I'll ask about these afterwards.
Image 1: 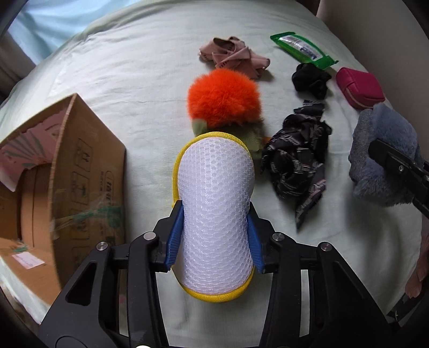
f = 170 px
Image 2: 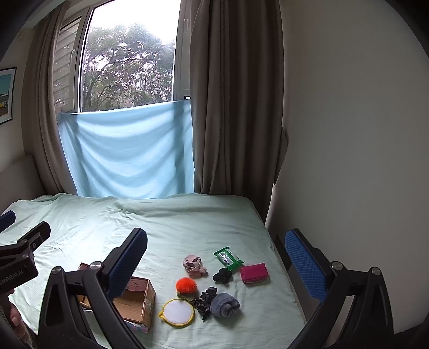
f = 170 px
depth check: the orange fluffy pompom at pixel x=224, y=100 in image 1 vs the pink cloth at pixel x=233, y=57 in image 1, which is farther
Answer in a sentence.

The pink cloth is further.

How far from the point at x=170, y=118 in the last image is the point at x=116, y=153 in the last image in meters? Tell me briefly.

approx 0.501 meters

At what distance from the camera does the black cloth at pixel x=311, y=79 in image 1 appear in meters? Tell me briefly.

Maybe 0.174 meters.

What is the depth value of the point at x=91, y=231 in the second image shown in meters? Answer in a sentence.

The camera is 0.714 meters from the point at x=91, y=231 in the second image shown.

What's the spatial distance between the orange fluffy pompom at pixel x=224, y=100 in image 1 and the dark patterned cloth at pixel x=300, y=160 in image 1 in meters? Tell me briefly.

approx 0.078 meters

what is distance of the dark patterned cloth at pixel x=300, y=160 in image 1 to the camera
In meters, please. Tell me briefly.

Maybe 0.118 meters.

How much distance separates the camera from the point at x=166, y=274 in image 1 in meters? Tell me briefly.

About 0.127 meters from the camera.

